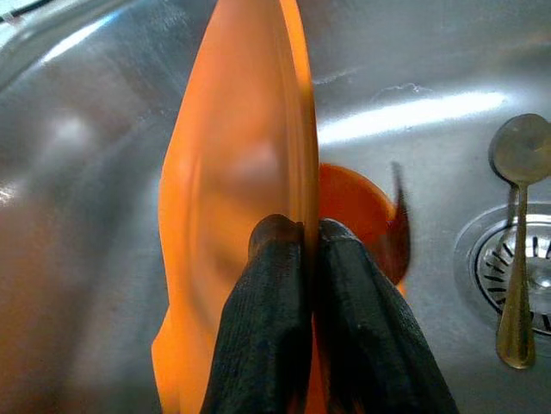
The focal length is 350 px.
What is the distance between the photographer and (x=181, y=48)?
27.5 cm

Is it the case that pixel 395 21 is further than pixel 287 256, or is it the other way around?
pixel 395 21

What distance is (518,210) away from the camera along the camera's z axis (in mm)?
251

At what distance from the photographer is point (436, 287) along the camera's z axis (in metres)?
0.26

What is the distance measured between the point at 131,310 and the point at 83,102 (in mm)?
182

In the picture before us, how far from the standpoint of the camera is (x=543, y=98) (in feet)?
0.85

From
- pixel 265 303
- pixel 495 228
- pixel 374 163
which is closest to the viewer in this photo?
pixel 265 303

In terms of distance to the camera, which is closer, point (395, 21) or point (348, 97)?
point (395, 21)

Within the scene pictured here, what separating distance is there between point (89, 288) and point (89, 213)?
0.07 meters

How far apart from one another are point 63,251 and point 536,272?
357 millimetres

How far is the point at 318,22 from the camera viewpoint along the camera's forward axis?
261mm

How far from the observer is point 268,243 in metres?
0.08

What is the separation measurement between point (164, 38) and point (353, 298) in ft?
0.89

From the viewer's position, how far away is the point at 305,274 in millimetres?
73

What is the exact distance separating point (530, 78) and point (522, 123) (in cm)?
3.4

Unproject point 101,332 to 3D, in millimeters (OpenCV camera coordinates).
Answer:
(-144, 111, 290)

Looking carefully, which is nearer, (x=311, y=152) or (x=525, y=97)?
(x=311, y=152)

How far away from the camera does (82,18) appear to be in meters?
0.26

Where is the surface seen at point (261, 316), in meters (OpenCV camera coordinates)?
(-0.002, 0.020, 0.061)

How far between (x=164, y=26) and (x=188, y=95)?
69 mm

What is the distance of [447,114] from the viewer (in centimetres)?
29.7

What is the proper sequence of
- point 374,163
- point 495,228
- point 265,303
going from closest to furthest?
1. point 265,303
2. point 495,228
3. point 374,163

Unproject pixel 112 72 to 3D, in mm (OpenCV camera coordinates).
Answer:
(-131, -105, 285)
